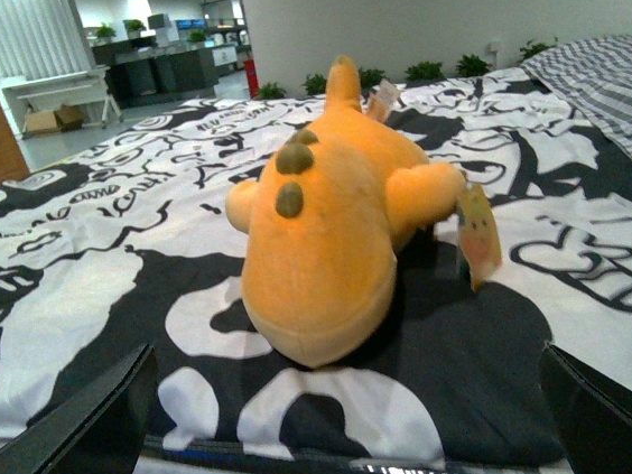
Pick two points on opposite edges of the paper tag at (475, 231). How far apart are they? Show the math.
Real size ≈ 7.2 cm
Edges: (467, 184), (485, 280)
Size in the image = √((485 − 467)² + (280 − 184)²) = 98 px
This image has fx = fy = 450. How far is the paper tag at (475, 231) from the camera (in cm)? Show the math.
Depth = focal length × real size / size in the image = 450 × 7.2 / 98 = 33.1 cm
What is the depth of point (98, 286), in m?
0.429
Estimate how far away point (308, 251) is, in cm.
24.1
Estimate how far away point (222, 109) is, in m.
1.450
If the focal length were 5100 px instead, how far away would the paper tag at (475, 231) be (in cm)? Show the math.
Depth = focal length × real size / size in the image = 5100 × 7.2 / 98 = 374.7 cm
